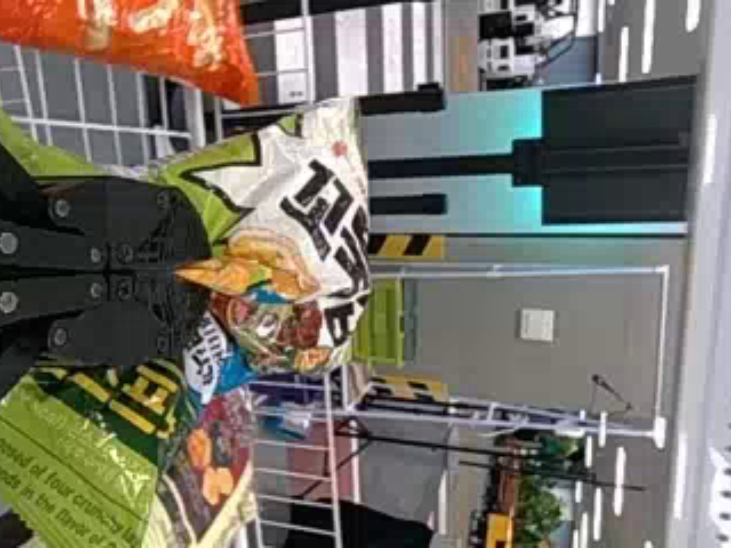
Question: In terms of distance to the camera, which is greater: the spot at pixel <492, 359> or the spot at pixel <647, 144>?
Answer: the spot at pixel <492, 359>

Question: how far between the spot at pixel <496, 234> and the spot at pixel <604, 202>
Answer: approx. 2.5 feet

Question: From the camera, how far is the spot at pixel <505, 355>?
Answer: approx. 6.7 feet

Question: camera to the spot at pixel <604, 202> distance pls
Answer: approx. 3.9 feet

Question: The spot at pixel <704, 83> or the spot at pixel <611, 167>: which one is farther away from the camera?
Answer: the spot at pixel <611, 167>

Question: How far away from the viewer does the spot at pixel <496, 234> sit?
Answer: approx. 6.4 feet

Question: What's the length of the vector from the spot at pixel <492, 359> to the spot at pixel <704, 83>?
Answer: approx. 6.1 feet

